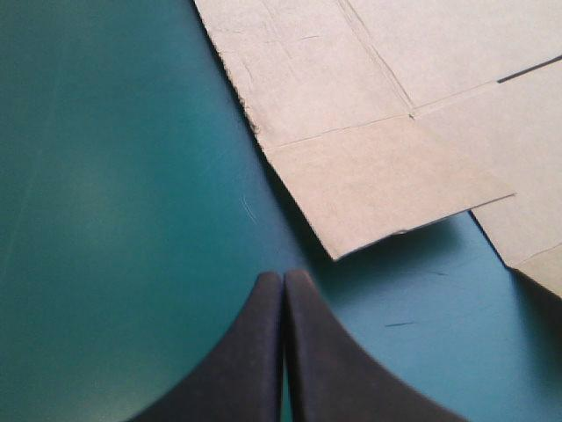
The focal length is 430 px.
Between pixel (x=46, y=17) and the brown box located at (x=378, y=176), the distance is 0.291 m.
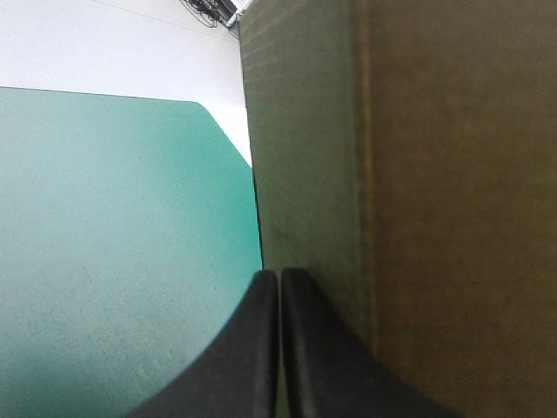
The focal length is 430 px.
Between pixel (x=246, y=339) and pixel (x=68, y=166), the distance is 0.570 m.
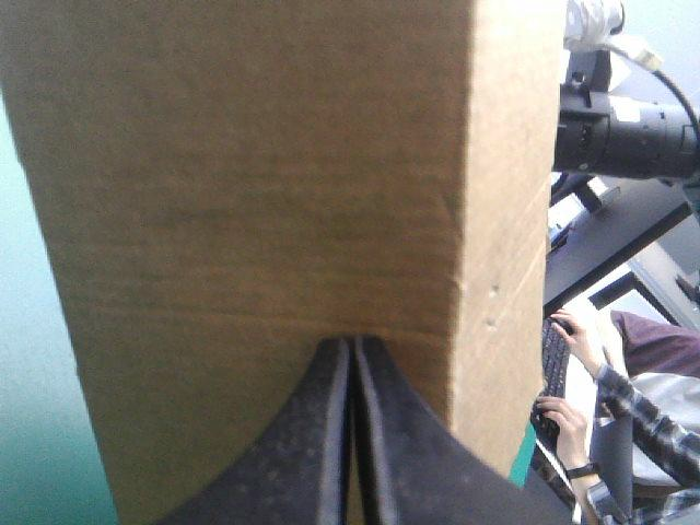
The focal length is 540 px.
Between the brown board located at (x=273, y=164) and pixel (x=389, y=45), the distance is 0.033 m.
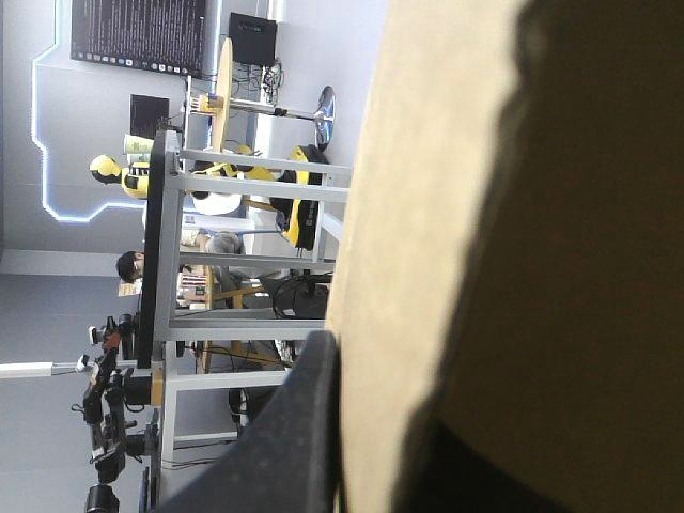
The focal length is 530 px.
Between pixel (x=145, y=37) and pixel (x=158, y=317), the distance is 4.116 m.
